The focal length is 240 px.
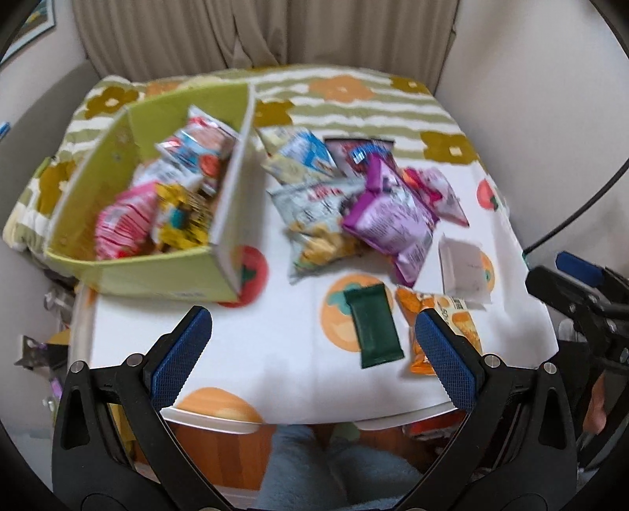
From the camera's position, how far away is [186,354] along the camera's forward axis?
0.078 m

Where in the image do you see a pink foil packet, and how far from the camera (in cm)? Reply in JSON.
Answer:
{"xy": [124, 224], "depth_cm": 22.2}

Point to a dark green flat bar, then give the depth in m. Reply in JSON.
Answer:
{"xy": [374, 326], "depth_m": 0.252}

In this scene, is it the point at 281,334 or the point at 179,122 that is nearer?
the point at 281,334

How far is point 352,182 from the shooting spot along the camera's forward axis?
0.889ft

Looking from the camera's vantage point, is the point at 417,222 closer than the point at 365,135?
Yes

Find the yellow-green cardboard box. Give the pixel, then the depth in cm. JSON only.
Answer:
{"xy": [157, 271], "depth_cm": 18.5}

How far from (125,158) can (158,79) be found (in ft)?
4.117

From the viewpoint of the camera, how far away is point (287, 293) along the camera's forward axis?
0.275 meters

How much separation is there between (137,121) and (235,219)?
1.022 feet

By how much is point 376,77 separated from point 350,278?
1135mm

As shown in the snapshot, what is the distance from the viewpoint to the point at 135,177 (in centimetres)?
34.1

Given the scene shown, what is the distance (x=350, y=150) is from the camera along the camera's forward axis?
319 millimetres

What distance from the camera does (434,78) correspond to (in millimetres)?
1031

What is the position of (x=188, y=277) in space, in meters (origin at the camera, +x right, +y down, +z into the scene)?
(-0.117, 0.034, 0.203)

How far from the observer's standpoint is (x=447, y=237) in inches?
11.76

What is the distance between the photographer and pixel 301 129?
305mm

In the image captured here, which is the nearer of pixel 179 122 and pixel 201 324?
pixel 201 324

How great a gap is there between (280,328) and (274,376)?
2.14 inches

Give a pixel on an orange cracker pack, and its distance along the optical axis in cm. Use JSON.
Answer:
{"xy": [465, 324], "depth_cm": 20.9}

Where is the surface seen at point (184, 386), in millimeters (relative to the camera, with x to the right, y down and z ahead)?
(-144, 161, 205)

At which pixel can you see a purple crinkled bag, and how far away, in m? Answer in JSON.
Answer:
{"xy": [393, 220], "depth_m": 0.241}
